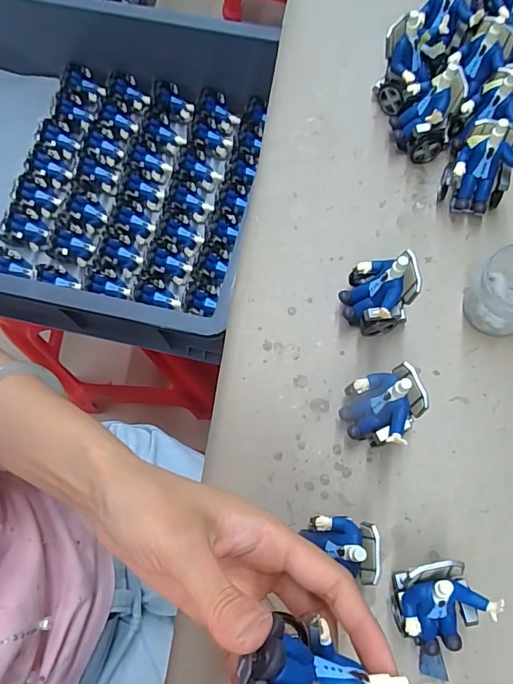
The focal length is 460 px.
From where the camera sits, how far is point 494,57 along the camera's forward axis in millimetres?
388

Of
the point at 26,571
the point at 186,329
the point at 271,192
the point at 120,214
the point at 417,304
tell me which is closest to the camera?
the point at 26,571

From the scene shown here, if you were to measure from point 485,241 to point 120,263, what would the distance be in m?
0.447

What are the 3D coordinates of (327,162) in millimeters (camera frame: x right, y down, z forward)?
(63, -152, 418)

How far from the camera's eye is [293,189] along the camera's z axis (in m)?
0.410

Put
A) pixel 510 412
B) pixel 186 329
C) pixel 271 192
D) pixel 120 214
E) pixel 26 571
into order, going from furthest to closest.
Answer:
1. pixel 120 214
2. pixel 186 329
3. pixel 271 192
4. pixel 510 412
5. pixel 26 571

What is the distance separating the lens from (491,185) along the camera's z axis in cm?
36.8

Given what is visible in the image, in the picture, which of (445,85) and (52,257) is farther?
(52,257)

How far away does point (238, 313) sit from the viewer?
1.205ft

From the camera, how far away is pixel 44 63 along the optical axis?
0.795 metres

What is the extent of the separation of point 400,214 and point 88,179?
1.533ft

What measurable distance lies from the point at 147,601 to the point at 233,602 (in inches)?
12.12

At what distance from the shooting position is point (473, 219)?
383 mm

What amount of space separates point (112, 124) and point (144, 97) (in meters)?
0.079

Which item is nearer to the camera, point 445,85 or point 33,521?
point 33,521

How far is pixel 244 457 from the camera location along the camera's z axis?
32.2 centimetres

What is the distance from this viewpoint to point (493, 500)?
0.297 meters

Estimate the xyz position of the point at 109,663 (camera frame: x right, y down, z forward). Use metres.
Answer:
(-0.129, 0.285, 0.380)

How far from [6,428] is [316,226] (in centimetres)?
27.0

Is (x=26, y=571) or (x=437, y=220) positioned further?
(x=437, y=220)

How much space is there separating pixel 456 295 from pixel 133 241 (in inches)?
17.46

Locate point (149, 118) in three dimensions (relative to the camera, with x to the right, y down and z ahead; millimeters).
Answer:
(-149, -313, 719)

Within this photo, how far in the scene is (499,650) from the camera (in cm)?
26.1
